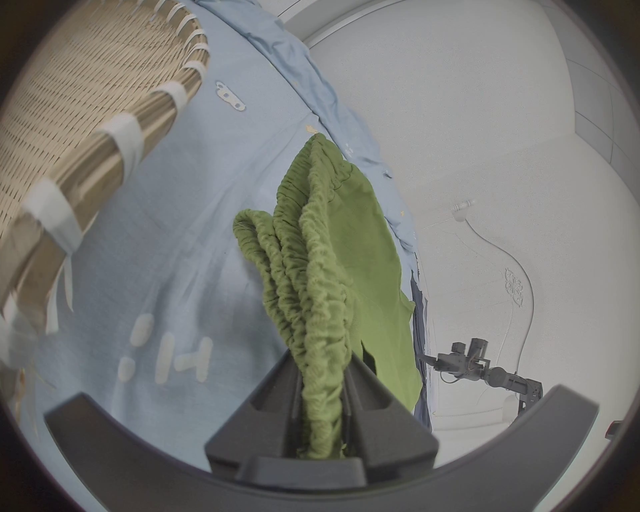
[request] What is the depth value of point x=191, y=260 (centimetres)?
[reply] 8.7 cm.
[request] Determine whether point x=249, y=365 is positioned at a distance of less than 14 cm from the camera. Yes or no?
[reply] yes
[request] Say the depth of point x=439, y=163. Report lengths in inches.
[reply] Maybe 51.3 in.
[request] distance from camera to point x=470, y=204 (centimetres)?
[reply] 101.6 cm or so.
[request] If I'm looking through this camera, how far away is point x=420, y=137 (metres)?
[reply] Its depth is about 1.168 m.
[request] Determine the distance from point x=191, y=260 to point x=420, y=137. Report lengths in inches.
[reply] Approximately 68.9 in.
